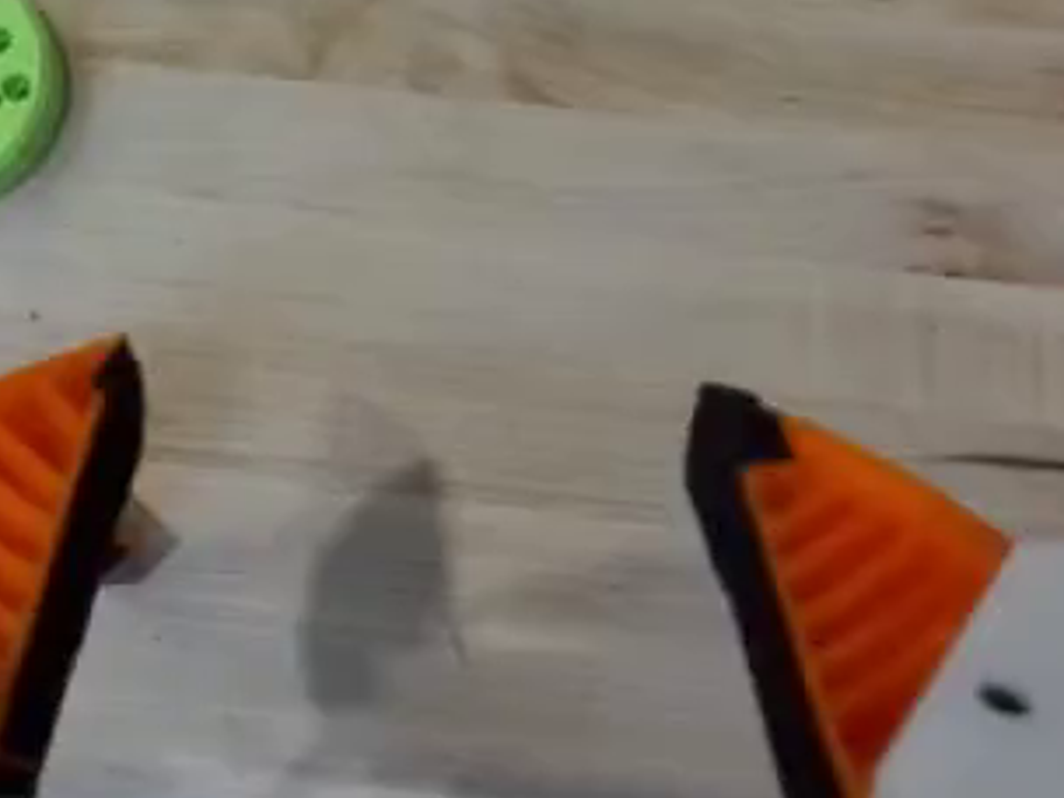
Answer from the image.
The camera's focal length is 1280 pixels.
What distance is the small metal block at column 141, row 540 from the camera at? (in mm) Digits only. 411
